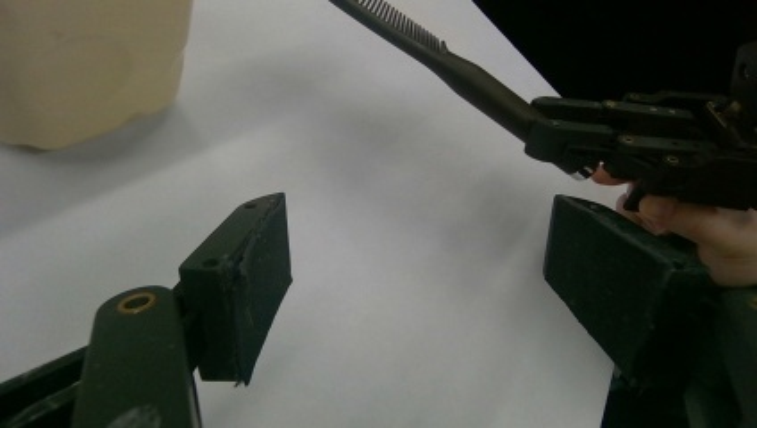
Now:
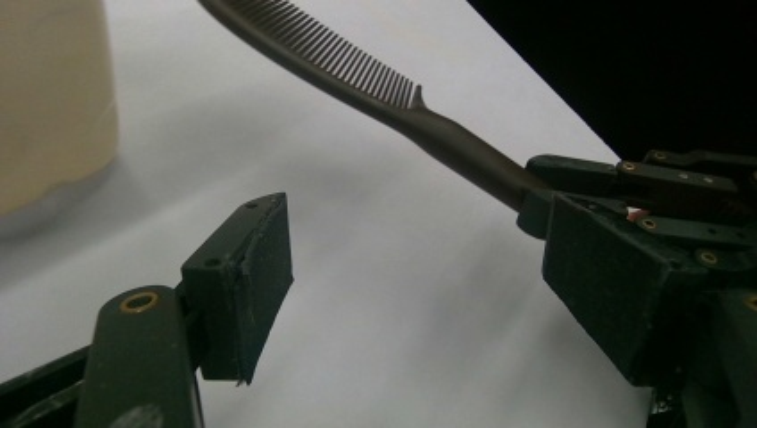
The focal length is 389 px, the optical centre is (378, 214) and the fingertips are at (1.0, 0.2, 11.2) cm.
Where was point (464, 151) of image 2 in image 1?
[484, 89]
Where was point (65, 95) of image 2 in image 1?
[161, 34]
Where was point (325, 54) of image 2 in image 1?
[372, 5]
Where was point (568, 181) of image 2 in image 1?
[564, 115]
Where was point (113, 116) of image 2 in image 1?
[180, 66]
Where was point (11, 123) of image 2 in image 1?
[122, 53]
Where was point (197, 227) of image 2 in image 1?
[242, 163]
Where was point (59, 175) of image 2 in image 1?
[137, 108]
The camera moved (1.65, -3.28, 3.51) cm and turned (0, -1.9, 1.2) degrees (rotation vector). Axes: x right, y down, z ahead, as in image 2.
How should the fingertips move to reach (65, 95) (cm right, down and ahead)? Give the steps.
In image 1: (161, 34)
Lens distortion: small
Corrected for the turn = (161, 34) rotated by (0, 1.9, -1.2) degrees = (174, 42)
Shift in x = 174 − 65 = 109 px
Pixels from centre = 174 − 378 = -204 px
Depth = (focal length × move right − pixels from centre × move ahead) / shift = (389 × 1.65 − (-204) × 3.51) / 109 = (641.85 − (-716.04)) / 109 = 1357.89 / 109 = 12.5 cm
Right of the camera ≈ -10.2 cm
Down from the camera ≈ -3.9 cm
Offset = (right, down, depth) − fingertips = (-10.2, -3.9, 12.5) − (1.0, 0.2, 11.2) = (-11.2, -4.1, 1.3) cm
Would the fingertips close on that exact spot? no
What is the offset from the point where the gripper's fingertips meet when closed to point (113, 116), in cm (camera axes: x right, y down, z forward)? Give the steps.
In image 1: (180, 66)
Lens distortion: small
Corrected for the turn = (180, 66) rotated by (0, 1.9, -1.2) degrees = (193, 72)
Shift in x = 193 − 113 = 80 px
Pixels from centre = 193 − 378 = -185 px
Depth = (focal length × move right − pixels from centre × move ahead) / shift = (389 × 1.65 − (-185) × 3.51) / 80 = (641.85 − (-649.35)) / 80 = 1291.2 / 80 = 16.1 cm
Right of the camera = (x − centre x) × depth / focal length = (113 − 378) × 16.1 / 389 = -11.0 cm
Down from the camera = (y − centre y) × depth / focal length = (116 − 214) × 16.1 / 389 = -4.1 cm
Offset = (right, down, depth) − fingertips = (-11.0, -4.1, 16.1) − (1.0, 0.2, 11.2) = (-12.0, -4.3, 4.9) cm
Would the fingertips close on that exact spot? no
